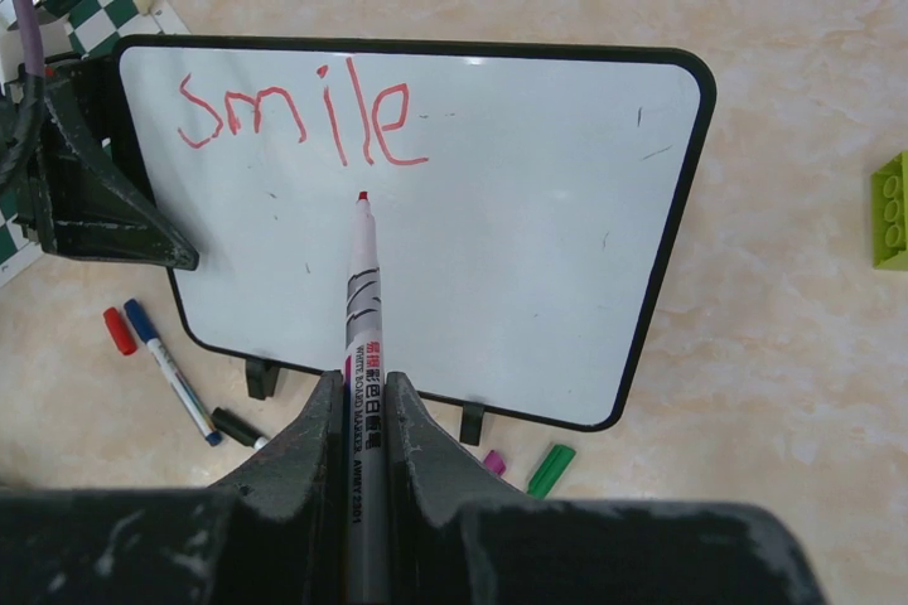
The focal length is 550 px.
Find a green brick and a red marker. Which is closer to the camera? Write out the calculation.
Green brick: at (894, 208), depth ≈ 32.6 cm
Red marker: at (365, 290), depth ≈ 15.0 cm
Compare the depths: 15.0 < 32.6
Closer to the camera: red marker
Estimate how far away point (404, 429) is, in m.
0.10
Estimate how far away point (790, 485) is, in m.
0.32
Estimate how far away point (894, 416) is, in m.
0.31
